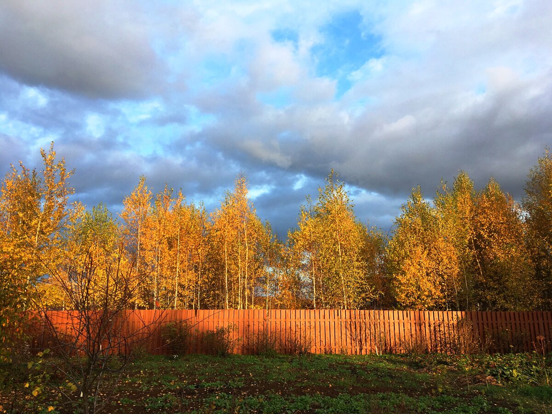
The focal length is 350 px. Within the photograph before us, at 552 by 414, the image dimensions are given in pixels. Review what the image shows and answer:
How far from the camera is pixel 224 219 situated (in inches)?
798

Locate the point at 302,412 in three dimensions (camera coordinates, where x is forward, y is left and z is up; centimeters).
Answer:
(548, -42, -322)

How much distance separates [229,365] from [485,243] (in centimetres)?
1976

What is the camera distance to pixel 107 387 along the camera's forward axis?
6836 millimetres

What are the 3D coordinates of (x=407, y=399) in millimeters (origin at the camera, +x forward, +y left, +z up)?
(6266, -2357, -3451)

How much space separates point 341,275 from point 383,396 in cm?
1029

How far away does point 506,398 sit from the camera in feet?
21.9

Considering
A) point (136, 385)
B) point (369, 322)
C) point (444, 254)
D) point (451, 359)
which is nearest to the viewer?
point (136, 385)

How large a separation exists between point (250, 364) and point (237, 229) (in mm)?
10366

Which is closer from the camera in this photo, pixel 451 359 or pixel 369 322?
pixel 451 359

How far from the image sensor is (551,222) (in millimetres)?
19797

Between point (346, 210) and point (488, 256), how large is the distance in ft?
34.8

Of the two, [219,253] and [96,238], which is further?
[219,253]

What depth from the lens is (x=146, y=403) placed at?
583 cm

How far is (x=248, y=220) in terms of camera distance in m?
20.0

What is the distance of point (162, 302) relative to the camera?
22.3m

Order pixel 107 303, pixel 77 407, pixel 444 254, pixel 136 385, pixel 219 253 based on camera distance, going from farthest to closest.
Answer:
pixel 219 253, pixel 444 254, pixel 136 385, pixel 77 407, pixel 107 303

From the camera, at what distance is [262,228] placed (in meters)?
27.2

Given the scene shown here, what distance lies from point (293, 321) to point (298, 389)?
6.36 metres

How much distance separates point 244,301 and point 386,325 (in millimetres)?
14605

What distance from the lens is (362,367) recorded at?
982 cm

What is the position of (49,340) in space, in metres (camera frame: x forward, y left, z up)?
(3.42, 2.21, -1.31)

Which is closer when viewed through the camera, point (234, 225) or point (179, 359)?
point (179, 359)
